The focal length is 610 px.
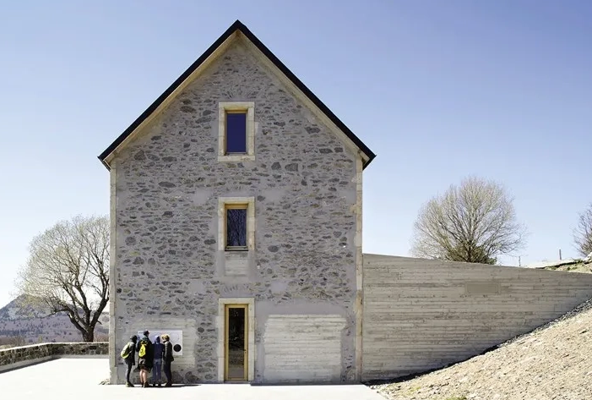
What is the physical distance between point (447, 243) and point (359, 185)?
76.9 feet

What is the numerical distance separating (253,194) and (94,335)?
32.2 meters

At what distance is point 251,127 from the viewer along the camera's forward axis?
17145 millimetres

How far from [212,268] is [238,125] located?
412 centimetres

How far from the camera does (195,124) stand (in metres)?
17.2

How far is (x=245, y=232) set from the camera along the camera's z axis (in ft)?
55.7

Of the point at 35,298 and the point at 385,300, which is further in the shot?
the point at 35,298

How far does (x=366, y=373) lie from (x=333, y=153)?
6.11 metres

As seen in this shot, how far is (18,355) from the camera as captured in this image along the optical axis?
21.5 m

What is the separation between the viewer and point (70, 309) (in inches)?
1657

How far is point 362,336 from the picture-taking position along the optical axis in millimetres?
16441

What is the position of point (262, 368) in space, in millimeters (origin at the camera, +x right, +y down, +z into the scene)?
(-915, 4554, 16364)

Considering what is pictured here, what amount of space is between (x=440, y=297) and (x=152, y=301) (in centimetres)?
792

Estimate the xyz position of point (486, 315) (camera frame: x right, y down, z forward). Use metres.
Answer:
(5.26, 3.16, 16.56)

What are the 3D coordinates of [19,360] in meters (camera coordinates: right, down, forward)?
(-9.80, 5.69, 21.57)

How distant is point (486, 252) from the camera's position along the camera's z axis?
124 feet

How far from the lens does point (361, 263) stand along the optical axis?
16639 mm

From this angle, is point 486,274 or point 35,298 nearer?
point 486,274

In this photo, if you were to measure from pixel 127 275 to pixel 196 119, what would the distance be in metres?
4.74

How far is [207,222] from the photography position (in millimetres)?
16847

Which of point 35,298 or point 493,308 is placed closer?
point 493,308
